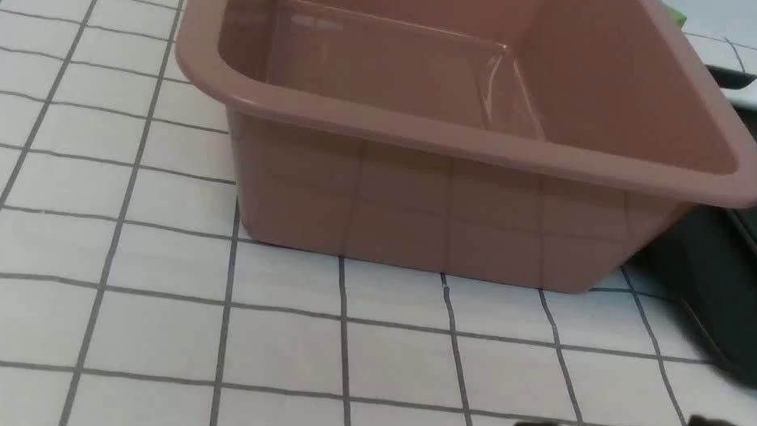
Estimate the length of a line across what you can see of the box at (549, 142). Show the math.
Real size ≈ 20.8 cm
Opposite edges: (230, 142), (755, 142)
Size in the image = 755 - 230 = 525 px
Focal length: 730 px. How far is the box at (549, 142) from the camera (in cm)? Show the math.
Distance = focal length * real size / size in the image = 730 * 20.8 / 525 = 28.9 cm
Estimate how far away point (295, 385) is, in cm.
27.4
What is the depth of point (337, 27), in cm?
48.0
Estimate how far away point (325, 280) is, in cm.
31.7
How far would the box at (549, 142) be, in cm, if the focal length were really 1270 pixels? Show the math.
Distance = focal length * real size / size in the image = 1270 * 20.8 / 525 = 50.3 cm
